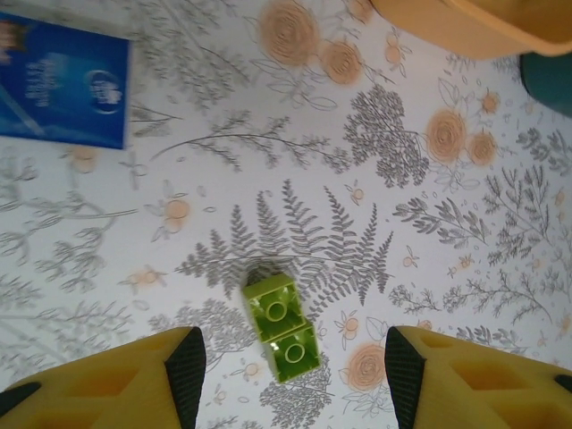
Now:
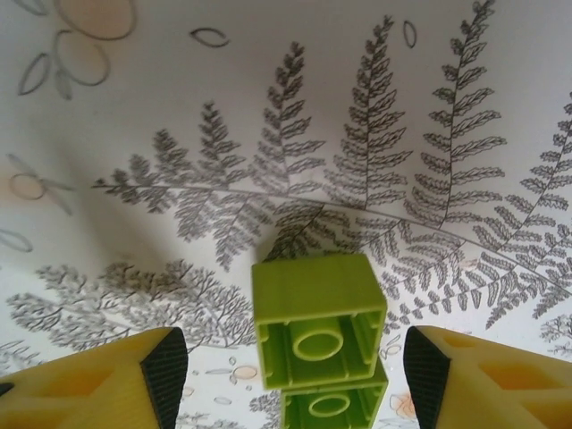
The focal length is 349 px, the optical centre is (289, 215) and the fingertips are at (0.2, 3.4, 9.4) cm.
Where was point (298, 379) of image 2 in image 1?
[274, 333]
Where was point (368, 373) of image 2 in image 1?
[303, 322]
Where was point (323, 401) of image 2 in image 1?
[291, 349]
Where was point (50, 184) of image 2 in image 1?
[159, 274]
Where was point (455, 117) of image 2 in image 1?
[295, 213]
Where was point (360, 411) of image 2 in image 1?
[311, 355]
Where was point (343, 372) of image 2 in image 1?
[292, 325]
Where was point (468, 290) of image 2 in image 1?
[340, 284]
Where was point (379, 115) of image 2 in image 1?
[269, 219]
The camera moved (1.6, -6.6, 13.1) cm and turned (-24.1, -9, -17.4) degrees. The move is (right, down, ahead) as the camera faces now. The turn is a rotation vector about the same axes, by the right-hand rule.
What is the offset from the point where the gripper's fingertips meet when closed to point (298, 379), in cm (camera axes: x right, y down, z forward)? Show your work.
Match in image 1: (274, 333)
Lens distortion: small
Without the rotation = (274, 333) rotated by (24.1, 9, 17.4) degrees = (317, 183)
Disparity in y = 183 − 379 = -196 px
Pixels from centre = 183 − 215 = -32 px
Depth = (focal length × move down − pixels from centre × move ahead) / disparity = (349 × (-6.6) − (-32) × 13.1) / (-196) = (-2303.4 − (-419.2)) / (-196) = -1884.2 / (-196) = 9.6 cm
Right of the camera = (x − centre x) × depth / focal length = (298 − 289) × 9.6 / 349 = 0.2 cm
Down from the camera = (y − centre y) × depth / focal length = (379 − 215) × 9.6 / 349 = 4.5 cm
From the fingertips = (right, down, depth) − fingertips = (0.2, 4.5, 9.6) − (0.2, 3.4, 9.4) = (0.0, 1.1, 0.2) cm
Is that point where the fingertips would close? maybe
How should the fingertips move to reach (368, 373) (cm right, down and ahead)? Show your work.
Match in image 1: (303, 322)
Lens distortion: small
Without the rotation = (303, 322) rotated by (24.1, 9, 17.4) degrees = (347, 182)
Disparity in y = 182 − 373 = -191 px
Pixels from centre = 182 − 215 = -33 px
Depth = (focal length × move down − pixels from centre × move ahead) / disparity = (349 × (-6.6) − (-33) × 13.1) / (-191) = (-2303.4 − (-432.3)) / (-191) = -1871.1 / (-191) = 9.8 cm
Right of the camera = (x − centre x) × depth / focal length = (368 − 289) × 9.8 / 349 = 2.2 cm
Down from the camera = (y − centre y) × depth / focal length = (373 − 215) × 9.8 / 349 = 4.4 cm
From the fingertips = (right, down, depth) − fingertips = (2.2, 4.4, 9.8) − (0.2, 3.4, 9.4) = (2.0, 1.0, 0.4) cm
Is that point where the fingertips would close? maybe
